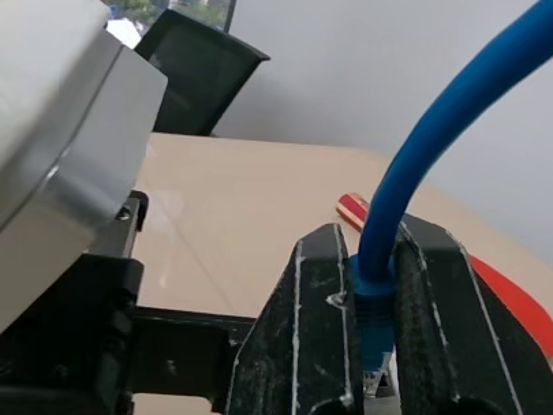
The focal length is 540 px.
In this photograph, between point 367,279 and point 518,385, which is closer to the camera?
point 518,385

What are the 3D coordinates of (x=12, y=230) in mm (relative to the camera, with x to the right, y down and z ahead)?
(-36, 3, 75)

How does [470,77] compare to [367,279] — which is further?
[367,279]

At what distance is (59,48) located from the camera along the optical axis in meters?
0.079

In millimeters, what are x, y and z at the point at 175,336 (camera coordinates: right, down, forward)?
(-24, 31, 133)

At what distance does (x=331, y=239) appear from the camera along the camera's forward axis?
0.273 feet

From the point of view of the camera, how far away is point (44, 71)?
3.00 inches

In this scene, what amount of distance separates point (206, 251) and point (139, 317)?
0.332 metres

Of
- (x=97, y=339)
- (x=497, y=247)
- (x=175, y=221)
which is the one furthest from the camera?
(x=497, y=247)

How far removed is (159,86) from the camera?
0.341 feet

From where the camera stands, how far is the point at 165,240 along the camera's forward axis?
18.01 inches

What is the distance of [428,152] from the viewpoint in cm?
6.9

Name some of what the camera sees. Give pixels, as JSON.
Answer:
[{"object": "blue cable", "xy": [540, 30]}]

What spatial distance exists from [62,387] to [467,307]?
0.247 ft

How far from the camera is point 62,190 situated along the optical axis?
2.97 inches

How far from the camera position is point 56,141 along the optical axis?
0.249 feet

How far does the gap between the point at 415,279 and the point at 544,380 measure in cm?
2.0

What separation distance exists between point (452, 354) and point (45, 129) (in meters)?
0.060
